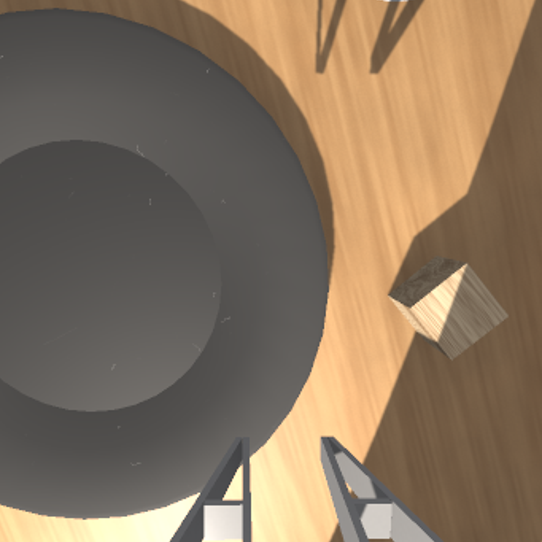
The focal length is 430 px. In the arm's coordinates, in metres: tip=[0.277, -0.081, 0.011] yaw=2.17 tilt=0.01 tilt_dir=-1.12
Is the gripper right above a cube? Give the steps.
Cube: at (449, 305)
Where the gripper would land: (267, 333)
Gap right in the picture ≈ 0.078 m
Gap up in the picture ≈ 0.018 m
Picture right, in the arm's axes = (cos(yaw), sin(yaw)) = (cos(2.17), sin(2.17)) = (-0.564, 0.826)
Picture up, in the arm's axes = (-sin(yaw), cos(yaw)) = (-0.826, -0.564)
Move = gap right * picture right + gap up * picture up = 0.078 * (-0.564, 0.826) + 0.018 * (-0.826, -0.564) = (-0.059, 0.054) m
Target = tip + move = (0.277, -0.081) + (-0.059, 0.054) = (0.218, -0.027) m
Distance to move = sqrt((-0.059)^2 + 0.054^2) = 0.080 m
Lined up (within 0.02 m)? 0.080 >= 0.02, so no
